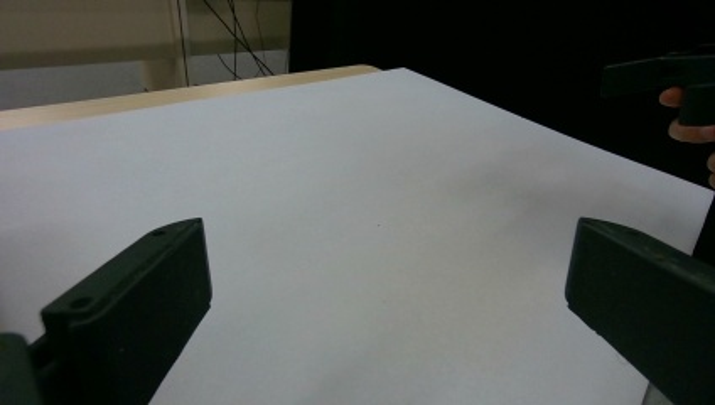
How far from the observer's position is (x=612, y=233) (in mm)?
79

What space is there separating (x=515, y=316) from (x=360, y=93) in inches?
16.47

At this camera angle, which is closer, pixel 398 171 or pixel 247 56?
pixel 398 171

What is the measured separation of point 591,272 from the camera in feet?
0.271

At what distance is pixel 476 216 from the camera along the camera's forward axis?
0.345 meters

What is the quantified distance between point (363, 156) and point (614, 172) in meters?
0.331

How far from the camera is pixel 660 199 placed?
16.73 inches

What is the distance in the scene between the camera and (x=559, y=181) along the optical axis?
0.427 m

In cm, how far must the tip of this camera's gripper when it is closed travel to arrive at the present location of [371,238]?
18.5

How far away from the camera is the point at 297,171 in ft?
1.187

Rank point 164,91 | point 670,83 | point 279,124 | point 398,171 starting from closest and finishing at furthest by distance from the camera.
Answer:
point 670,83, point 398,171, point 279,124, point 164,91

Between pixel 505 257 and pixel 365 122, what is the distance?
0.856 feet

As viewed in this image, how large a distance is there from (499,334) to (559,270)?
9.8 cm

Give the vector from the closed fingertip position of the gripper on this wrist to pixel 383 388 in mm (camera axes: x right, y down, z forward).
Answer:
(4, 93, 84)

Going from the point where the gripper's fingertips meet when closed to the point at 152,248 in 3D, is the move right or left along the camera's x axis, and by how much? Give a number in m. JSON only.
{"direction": "left", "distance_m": 0.048}

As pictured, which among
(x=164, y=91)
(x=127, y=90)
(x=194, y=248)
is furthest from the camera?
(x=127, y=90)

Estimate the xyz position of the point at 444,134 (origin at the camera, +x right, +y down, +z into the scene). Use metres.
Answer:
(0.116, -0.092, 0.491)

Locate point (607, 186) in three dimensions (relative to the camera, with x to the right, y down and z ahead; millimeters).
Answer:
(299, -20, 434)

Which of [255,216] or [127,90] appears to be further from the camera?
[127,90]

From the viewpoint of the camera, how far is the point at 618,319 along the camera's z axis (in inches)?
3.01

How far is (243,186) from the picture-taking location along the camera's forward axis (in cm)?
32.7

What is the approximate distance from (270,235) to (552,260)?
23.4 centimetres

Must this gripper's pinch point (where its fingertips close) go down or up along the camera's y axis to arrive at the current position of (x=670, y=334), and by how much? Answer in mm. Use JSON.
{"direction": "down", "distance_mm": 17}

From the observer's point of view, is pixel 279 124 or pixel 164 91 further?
pixel 164 91

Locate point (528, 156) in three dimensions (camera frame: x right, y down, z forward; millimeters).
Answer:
(222, -61, 473)

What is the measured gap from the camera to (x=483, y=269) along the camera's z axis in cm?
28.7

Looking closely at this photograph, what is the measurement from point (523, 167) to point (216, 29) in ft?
5.060
